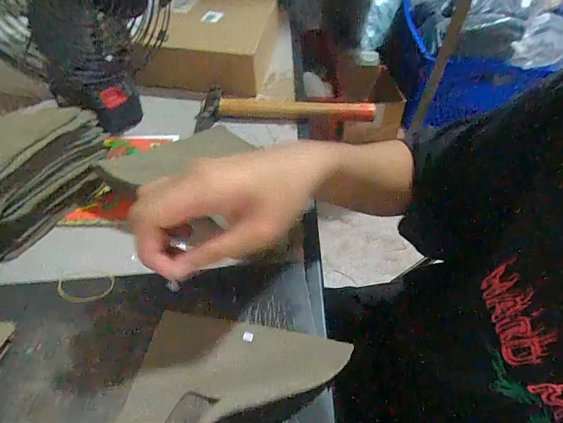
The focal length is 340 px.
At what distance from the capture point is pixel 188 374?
0.826ft

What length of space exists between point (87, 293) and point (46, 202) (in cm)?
12.6

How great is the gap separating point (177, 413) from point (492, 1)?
1.714 meters

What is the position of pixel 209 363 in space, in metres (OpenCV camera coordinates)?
(-0.055, 0.116, 0.258)

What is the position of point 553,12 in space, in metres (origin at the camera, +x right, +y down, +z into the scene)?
(1.107, -0.809, 1.369)

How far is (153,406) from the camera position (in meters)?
0.237

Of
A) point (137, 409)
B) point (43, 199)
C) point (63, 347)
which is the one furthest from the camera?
point (43, 199)

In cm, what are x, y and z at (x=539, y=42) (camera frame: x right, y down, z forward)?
(92.5, -60.6, 120.7)

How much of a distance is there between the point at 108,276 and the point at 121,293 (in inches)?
1.01

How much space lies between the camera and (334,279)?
1273mm

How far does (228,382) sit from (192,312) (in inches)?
2.61

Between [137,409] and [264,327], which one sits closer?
[137,409]

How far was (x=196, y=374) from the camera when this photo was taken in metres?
0.252

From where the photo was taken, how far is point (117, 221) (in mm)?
374

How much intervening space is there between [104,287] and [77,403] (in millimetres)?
93

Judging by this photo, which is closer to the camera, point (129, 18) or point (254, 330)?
point (254, 330)

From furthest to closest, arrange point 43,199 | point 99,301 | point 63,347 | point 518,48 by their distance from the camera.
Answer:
point 518,48, point 43,199, point 99,301, point 63,347

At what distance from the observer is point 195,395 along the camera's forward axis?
0.796 ft

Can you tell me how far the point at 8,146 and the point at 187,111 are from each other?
304 millimetres

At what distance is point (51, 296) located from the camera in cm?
29.2

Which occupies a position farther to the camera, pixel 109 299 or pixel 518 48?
pixel 518 48

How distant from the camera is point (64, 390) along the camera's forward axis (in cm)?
24.4

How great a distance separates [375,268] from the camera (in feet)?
4.230
